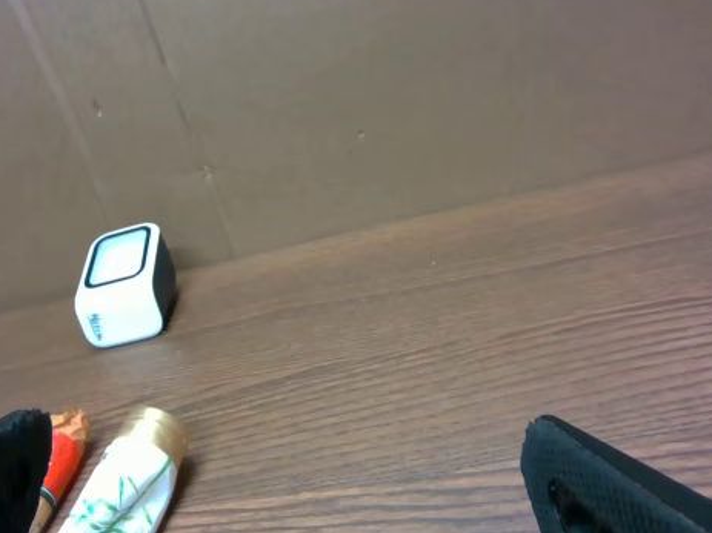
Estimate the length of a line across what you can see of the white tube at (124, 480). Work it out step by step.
Real span ~ 4.8 cm
Opposite edges: (98, 465), (166, 504)
Apparent span = sqrt((166 - 98)**2 + (504 - 465)**2) = 78 px
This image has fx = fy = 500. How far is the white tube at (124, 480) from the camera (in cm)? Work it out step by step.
Distance = focal length * real span / apparent span = 500 * 4.8 / 78 = 30.8 cm
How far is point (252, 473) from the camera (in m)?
0.329
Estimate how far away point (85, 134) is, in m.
0.613
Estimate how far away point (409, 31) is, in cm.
53.5
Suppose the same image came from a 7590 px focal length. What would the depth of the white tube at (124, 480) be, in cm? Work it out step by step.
Distance = focal length * real span / apparent span = 7590 * 4.8 / 78 = 467.1 cm
